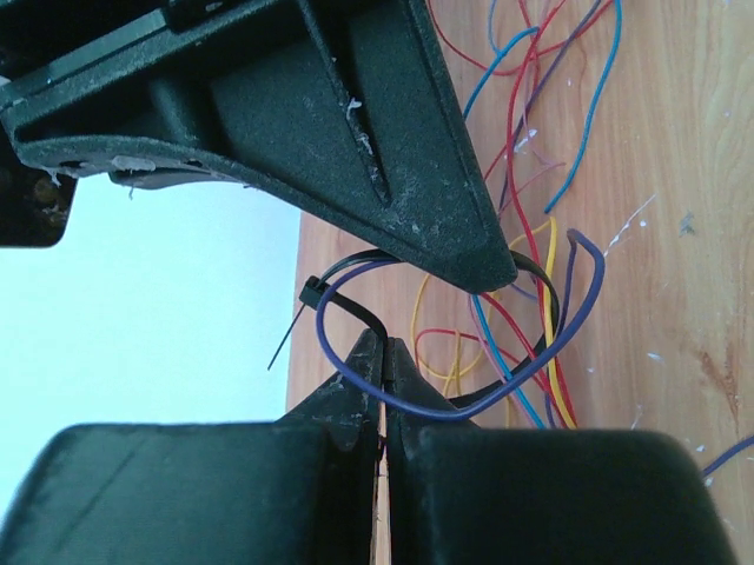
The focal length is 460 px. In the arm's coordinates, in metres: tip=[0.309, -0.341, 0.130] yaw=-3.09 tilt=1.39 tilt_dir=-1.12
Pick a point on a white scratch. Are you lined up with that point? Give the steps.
White scratch: pixel (653, 197)
Where the gripper would land if it went straight down: (612, 364)
Offset right in the picture ≈ 0.026 m
Offset up in the picture ≈ 0.066 m
Picture right, in the arm's axes = (cos(yaw), sin(yaw)) = (cos(-3.09), sin(-3.09)) = (-0.999, -0.052)
Picture up, in the arm's axes = (-sin(yaw), cos(yaw)) = (0.052, -0.999)
Move = offset right × picture right + offset up × picture up = 0.026 × (-0.999, -0.052) + 0.066 × (0.052, -0.999) = (-0.023, -0.067) m
New position = tip + move = (0.309, -0.341) + (-0.023, -0.067) = (0.286, -0.408) m
Distance to move = √((-0.023)² + (-0.067)²) = 0.071 m
Lined up (within 0.02 m)? 0.071 ≥ 0.02, so no
